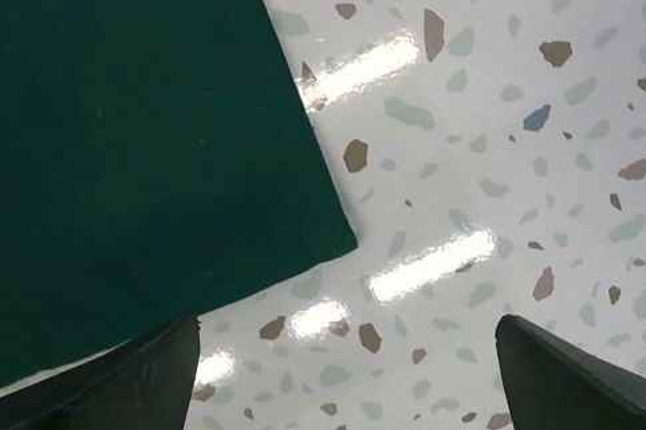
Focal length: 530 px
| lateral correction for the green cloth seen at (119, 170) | Left: 12.9 cm. |
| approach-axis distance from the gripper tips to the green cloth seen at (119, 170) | 14.6 cm. |
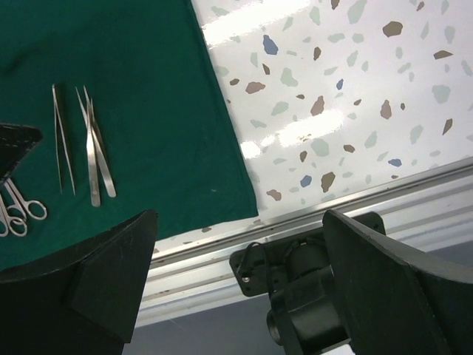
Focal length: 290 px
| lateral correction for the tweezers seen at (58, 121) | Left: 21.1 cm. |
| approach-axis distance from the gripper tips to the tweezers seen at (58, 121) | 18.2 cm. |
